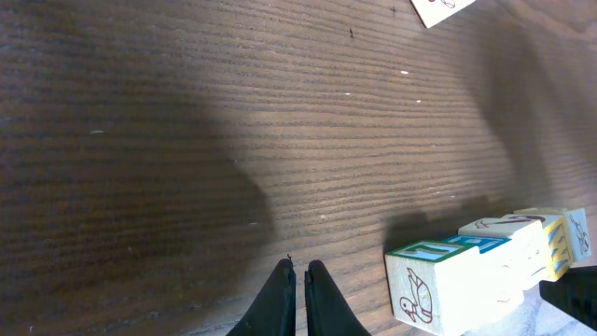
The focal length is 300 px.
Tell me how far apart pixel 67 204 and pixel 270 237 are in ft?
0.213

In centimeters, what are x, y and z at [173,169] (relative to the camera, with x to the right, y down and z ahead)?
(-4.2, 0.0, 10.1)

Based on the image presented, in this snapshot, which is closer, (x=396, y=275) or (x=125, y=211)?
(x=125, y=211)

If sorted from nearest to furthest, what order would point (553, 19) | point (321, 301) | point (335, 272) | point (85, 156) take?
point (321, 301) < point (85, 156) < point (335, 272) < point (553, 19)

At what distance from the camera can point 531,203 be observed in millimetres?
221

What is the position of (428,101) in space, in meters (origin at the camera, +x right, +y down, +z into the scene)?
(0.074, -0.039, 0.173)

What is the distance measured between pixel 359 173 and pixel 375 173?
1.0 centimetres

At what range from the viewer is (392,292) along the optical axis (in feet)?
0.463

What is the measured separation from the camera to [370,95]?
5.92 inches

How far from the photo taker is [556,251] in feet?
0.529

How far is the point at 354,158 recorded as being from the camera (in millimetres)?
141

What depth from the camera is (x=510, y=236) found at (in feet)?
0.471

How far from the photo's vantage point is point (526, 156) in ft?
0.740

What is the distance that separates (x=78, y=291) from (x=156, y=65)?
0.073m

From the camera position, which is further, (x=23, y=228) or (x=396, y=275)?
(x=396, y=275)

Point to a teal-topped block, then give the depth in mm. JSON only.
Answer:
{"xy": [437, 279], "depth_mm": 120}

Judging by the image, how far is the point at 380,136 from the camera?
150 mm

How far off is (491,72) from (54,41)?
24.3 cm
